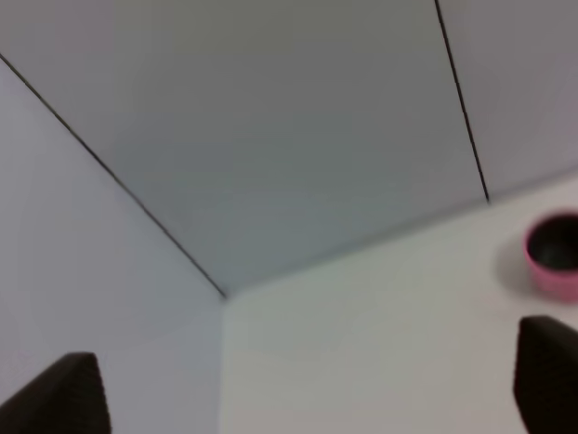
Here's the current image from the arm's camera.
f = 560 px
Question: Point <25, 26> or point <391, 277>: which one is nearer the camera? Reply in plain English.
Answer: Should be point <25, 26>.

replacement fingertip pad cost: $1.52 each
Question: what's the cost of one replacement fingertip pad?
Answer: One replacement fingertip pad costs $1.52.

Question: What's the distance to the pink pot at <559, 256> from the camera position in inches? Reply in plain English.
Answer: 24.6in.

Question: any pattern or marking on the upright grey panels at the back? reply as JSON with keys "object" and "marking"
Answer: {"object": "grey panels", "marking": "plain, with dark seam lines between them"}

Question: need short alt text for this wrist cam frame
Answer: A robot gripper's dark fingertips over a white surface, with a pink, dark-mouthed container at the right edge and grey panels behind.

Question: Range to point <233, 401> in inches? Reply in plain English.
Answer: I'd estimate 28.5in.

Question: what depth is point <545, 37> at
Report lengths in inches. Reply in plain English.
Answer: Looks like 23.1in.

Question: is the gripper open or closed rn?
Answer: Open, fingers wide apart

